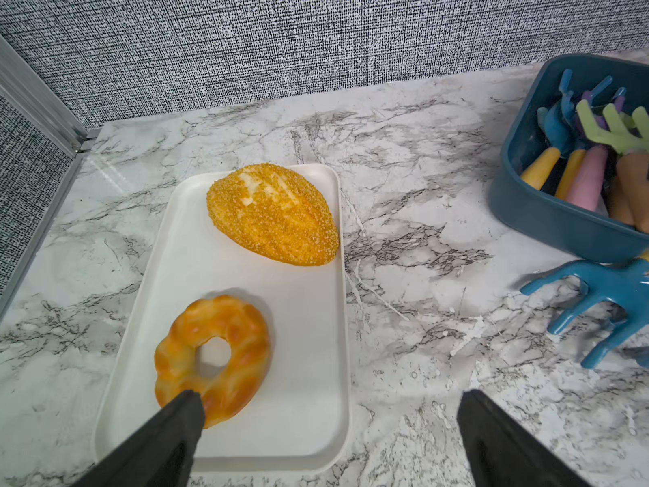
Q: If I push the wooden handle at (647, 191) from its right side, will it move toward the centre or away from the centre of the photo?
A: Toward the centre.
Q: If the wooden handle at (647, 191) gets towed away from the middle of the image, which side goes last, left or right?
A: Left.
